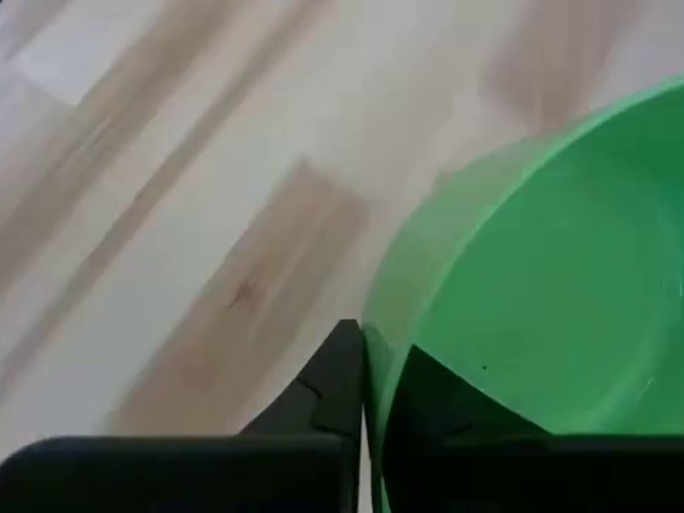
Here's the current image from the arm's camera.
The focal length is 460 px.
Determine whether pixel (519, 305) is located at a distance greater than 9 cm from the camera.
1. Yes
2. No
1. Yes
Determine whether pixel (23, 374) is located at a distance greater than 10 cm from the camera.
1. No
2. Yes
2. Yes
Determine whether pixel (147, 73) is located at a distance greater than 30 cm from the camera.
1. Yes
2. No
2. No
